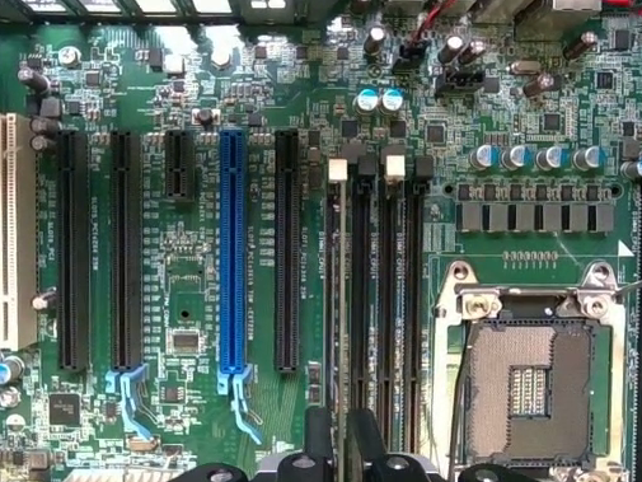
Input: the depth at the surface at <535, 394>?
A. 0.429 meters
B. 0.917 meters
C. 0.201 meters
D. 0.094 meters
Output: C. 0.201 meters
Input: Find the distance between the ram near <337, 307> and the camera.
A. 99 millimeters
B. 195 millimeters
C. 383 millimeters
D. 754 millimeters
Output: B. 195 millimeters
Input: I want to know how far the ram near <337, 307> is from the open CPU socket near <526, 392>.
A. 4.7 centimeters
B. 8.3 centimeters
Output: B. 8.3 centimeters
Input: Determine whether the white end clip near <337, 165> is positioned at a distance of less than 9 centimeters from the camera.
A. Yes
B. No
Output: B. No
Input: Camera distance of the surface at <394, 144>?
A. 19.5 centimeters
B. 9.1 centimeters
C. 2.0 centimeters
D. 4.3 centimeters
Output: A. 19.5 centimeters
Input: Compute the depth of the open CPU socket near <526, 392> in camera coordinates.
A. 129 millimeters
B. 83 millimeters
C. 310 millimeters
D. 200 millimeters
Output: D. 200 millimeters
